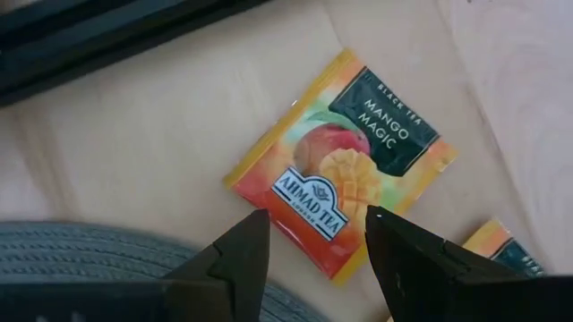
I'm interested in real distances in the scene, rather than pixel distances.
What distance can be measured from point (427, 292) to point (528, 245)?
9.9 centimetres

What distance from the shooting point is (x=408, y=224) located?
0.282 feet

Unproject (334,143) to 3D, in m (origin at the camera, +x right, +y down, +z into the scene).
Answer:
(0.020, -0.009, 0.128)

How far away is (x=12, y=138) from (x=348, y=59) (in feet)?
0.496

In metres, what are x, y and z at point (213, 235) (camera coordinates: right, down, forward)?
(-0.033, 0.031, 0.127)

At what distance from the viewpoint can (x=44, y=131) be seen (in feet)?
0.412

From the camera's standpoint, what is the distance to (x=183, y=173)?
0.128 meters

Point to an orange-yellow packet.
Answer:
[340, 182]

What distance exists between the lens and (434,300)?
0.210ft

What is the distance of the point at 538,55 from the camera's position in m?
0.131

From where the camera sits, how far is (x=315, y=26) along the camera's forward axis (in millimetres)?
129

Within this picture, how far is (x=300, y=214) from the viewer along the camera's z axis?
126 mm

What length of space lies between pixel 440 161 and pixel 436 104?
0.026 m

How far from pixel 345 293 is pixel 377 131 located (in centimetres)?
7.3

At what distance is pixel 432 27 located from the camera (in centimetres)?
13.0
